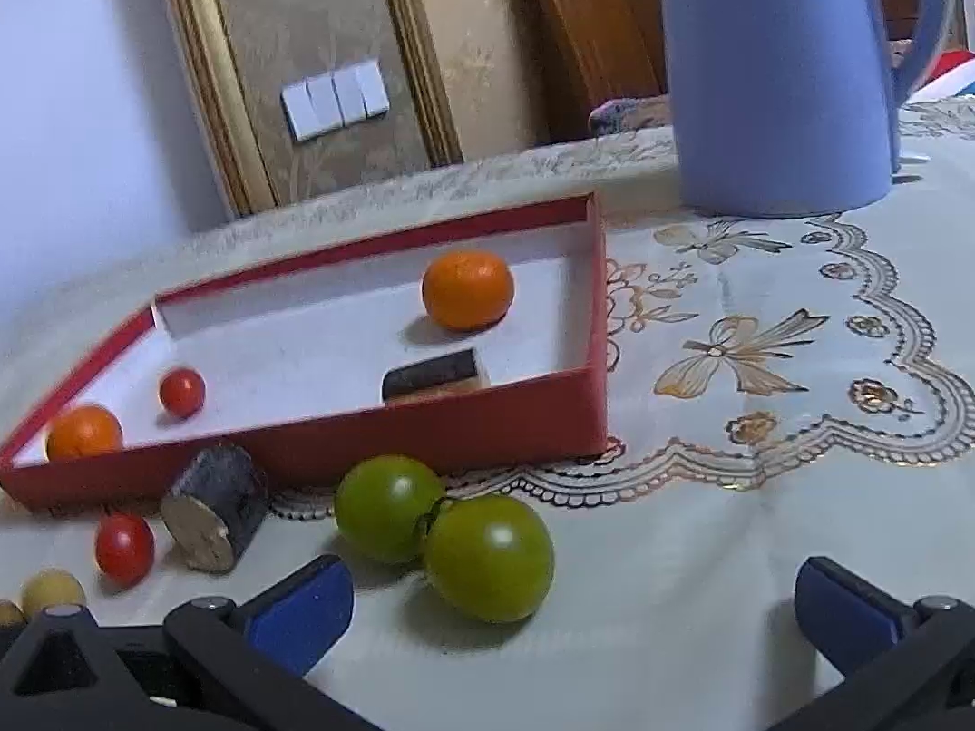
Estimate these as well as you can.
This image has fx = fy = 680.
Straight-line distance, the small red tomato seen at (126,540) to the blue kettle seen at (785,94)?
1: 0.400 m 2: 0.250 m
1
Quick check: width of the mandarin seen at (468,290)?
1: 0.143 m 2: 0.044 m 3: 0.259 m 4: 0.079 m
2
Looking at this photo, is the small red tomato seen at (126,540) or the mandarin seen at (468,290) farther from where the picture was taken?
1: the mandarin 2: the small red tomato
1
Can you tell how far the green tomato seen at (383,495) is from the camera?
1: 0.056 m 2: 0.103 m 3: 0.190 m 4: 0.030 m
3
